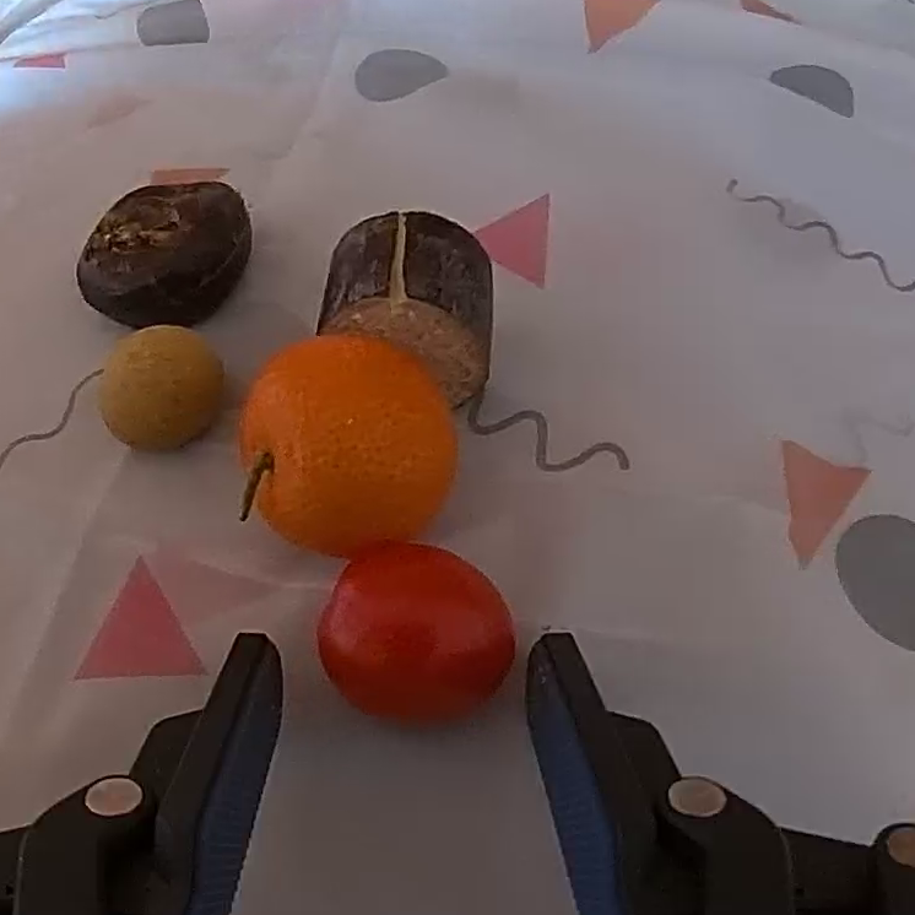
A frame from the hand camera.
Does the red tomato fit in 1cm of space side to side? True or false?
false
Between the red tomato and the dark round fruit at (164, 253), which is further from where the shot was taken? Answer in a sentence.
From the camera's viewpoint, the farther of the dark round fruit at (164, 253) and the red tomato is the dark round fruit.
What's the range from the camera to the tan round fruit at (162, 388)? Answer in a sentence.
From the viewpoint of this photo, the tan round fruit at (162, 388) is 14.7cm away.
What depth does the camera see the brown cylinder at? Answer in a sentence.
Relative to the camera, the brown cylinder sits at a depth of 13.3cm.
